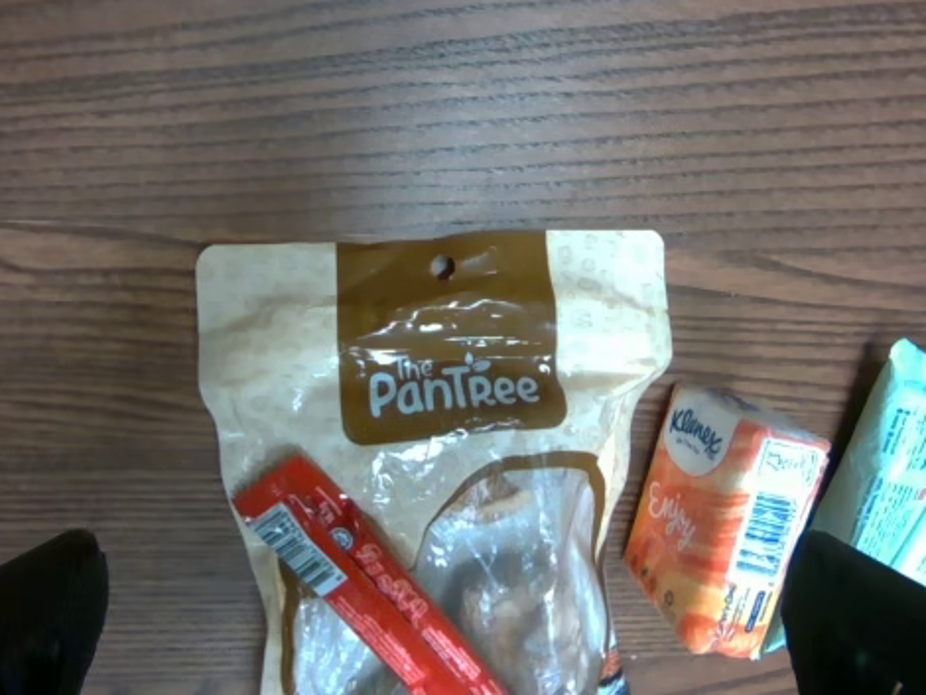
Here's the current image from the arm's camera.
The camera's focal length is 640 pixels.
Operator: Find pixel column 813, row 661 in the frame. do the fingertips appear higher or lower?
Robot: Higher.
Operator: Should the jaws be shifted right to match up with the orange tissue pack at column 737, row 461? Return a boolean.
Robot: True
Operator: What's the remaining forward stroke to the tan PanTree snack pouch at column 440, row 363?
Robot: Roughly 0.108 m.
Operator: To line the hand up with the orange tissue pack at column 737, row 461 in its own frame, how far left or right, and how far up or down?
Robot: Right 0.091 m and down 0.044 m.
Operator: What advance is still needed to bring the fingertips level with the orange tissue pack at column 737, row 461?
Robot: Roughly 0.085 m.
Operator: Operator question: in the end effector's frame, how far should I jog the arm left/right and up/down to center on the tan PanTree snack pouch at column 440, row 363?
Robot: Right 0.002 m and down 0.023 m.
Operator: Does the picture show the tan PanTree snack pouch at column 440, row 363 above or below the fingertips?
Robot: Above.
